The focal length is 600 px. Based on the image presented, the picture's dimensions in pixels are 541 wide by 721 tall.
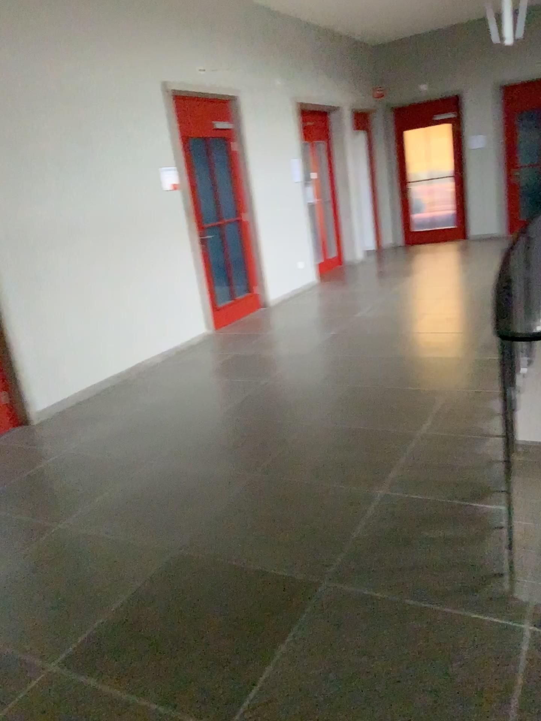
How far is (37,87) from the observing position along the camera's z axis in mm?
4473

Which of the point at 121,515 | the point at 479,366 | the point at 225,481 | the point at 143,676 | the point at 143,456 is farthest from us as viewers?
the point at 479,366

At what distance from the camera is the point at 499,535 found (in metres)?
2.31

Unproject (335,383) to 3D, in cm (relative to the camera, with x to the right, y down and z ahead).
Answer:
(47, 22, 427)

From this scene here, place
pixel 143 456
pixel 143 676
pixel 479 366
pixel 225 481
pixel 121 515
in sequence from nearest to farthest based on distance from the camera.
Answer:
1. pixel 143 676
2. pixel 121 515
3. pixel 225 481
4. pixel 143 456
5. pixel 479 366

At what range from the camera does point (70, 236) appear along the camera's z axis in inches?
186

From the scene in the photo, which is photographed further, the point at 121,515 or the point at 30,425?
the point at 30,425

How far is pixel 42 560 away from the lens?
2.58 meters

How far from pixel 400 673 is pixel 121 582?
114 centimetres

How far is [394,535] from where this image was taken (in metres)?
2.41

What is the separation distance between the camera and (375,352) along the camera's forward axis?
4848 millimetres

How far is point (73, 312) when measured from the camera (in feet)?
15.6

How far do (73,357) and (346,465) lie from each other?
2.65 meters

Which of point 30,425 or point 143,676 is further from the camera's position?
point 30,425

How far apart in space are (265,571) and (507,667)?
91 cm

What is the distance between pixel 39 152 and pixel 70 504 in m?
2.77

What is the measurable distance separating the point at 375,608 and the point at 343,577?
0.67ft

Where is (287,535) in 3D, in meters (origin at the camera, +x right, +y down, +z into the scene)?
(0.08, 0.77, 2.52)

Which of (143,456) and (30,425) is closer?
(143,456)

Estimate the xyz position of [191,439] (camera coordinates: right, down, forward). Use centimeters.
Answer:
(-47, 53, 365)

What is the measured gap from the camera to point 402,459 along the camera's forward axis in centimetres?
303

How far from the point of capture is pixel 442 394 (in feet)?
12.4

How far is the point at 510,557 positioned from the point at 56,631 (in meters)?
1.65
